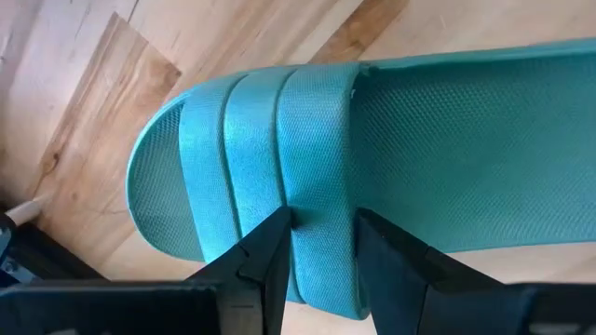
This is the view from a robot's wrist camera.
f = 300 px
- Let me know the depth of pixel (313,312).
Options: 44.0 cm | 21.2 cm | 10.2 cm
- 21.2 cm
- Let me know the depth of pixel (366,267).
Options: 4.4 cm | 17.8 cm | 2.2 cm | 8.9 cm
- 8.9 cm
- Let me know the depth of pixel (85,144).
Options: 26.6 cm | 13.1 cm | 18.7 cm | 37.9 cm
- 18.7 cm
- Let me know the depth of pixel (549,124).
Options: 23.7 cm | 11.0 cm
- 11.0 cm
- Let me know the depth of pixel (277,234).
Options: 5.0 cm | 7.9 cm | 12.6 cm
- 7.9 cm
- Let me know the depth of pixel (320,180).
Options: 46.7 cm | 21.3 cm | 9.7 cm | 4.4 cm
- 9.7 cm
